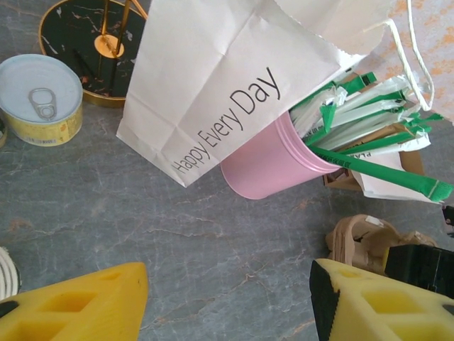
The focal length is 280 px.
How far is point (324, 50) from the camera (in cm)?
14.5
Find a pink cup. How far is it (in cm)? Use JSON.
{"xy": [274, 161], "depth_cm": 31.3}
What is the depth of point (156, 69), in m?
0.218
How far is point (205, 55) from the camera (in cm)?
18.6
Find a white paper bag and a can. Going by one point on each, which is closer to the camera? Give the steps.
White paper bag: at (223, 65), depth ≈ 18.6 cm
Can: at (41, 92), depth ≈ 26.9 cm
Compare the depths: 18.6 < 26.9
Closer to the camera: white paper bag
